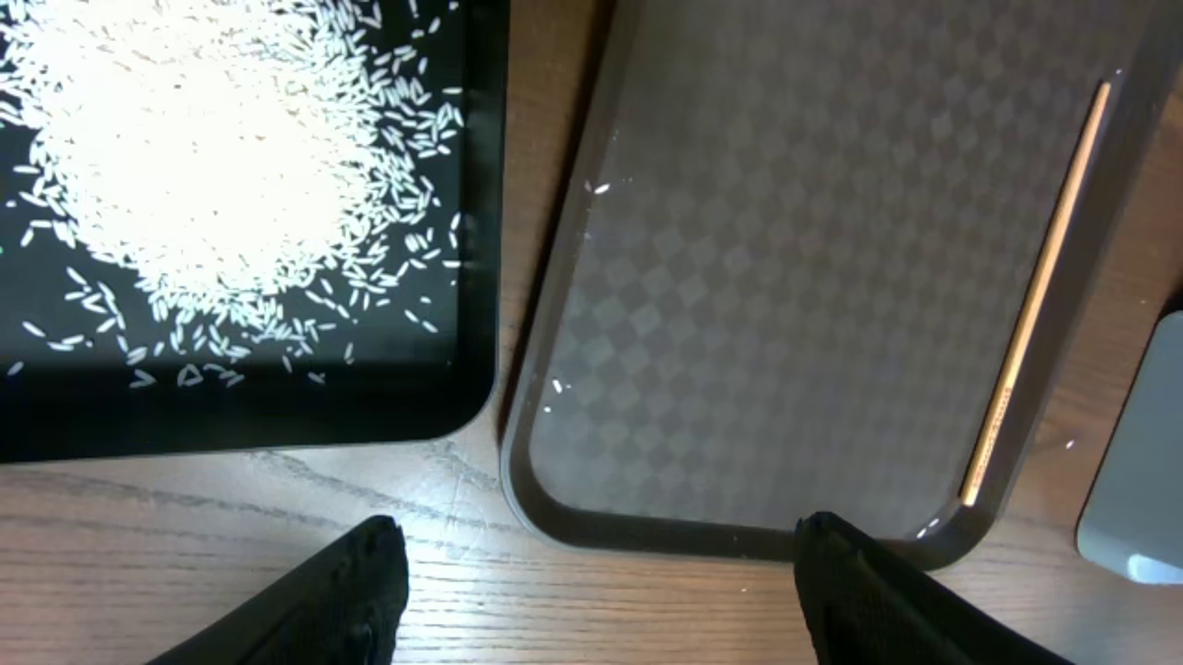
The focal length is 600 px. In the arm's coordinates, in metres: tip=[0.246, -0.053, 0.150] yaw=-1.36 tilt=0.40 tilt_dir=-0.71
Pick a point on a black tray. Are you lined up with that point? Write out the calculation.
Black tray: pixel (708, 425)
Spot straight below the gripper: (470, 341)
Gap right in the picture ≈ 0.114 m
Gap up in the picture ≈ -0.052 m
Picture right, in the arm's axes = (cos(yaw), sin(yaw)) = (cos(-1.36), sin(-1.36)) = (0.209, -0.978)
Picture up, in the arm's axes = (-sin(yaw), cos(yaw)) = (0.978, 0.209)
Move = gap right * picture right + gap up * picture up = 0.114 * (0.209, -0.978) + (-0.052) * (0.978, 0.209) = (-0.027, -0.122) m
New position = tip + move = (0.246, -0.053) + (-0.027, -0.122) = (0.219, -0.175) m
Length of the move = sqrt((-0.027)^2 + (-0.122)^2) = 0.125 m
Lined up (within 0.02 m)? 0.125 >= 0.02, so no
